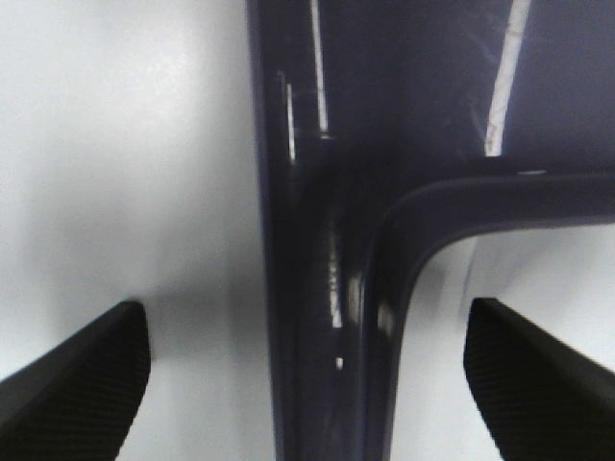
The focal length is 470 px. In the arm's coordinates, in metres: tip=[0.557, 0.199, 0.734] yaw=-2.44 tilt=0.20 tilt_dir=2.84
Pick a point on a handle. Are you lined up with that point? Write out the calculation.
Handle: pixel (316, 287)
Spot straight below the gripper: (302, 317)
Offset right in the image ≈ 0.004 m
Offset up in the image ≈ 0.010 m
Image right, in the arm's axes = (cos(yaw), sin(yaw)) = (cos(-2.44), sin(-2.44)) = (-0.764, -0.645)
Image up, in the arm's axes = (-sin(yaw), cos(yaw)) = (0.645, -0.764)
Move = offset right · image right + offset up · image up = 0.004 · (-0.764, -0.645) + 0.010 · (0.645, -0.764) = (0.003, -0.010) m
Target = tip + move = (0.557, 0.199) + (0.003, -0.010) = (0.560, 0.189) m
Distance to move = √(0.003² + (-0.010)²) = 0.010 m
Lined up (within 0.02 m)? 0.010 < 0.02, so yes
